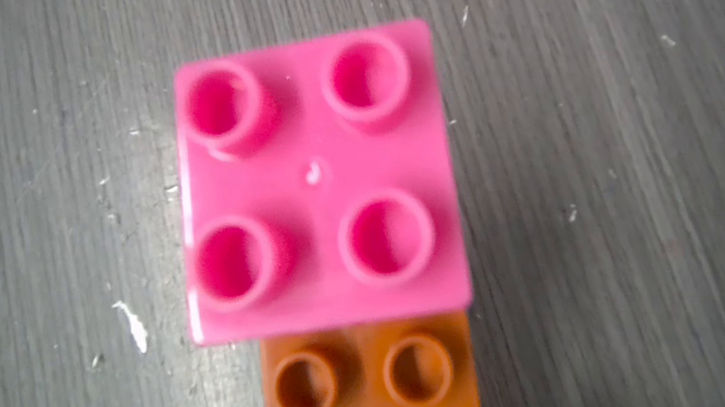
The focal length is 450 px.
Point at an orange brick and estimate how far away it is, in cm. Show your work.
Location: (360, 379)
Edges: (264, 392), (473, 363)
Span in the image = sqrt((473 - 264)^2 + (392 - 363)^2) = 211 px
True span ≈ 3.0 cm
Distance = focal length * true span / span in the image = 450 * 3.0 / 211 = 6.4 cm
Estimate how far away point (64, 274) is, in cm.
13.3
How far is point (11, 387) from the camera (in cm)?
12.9
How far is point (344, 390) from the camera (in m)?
0.07
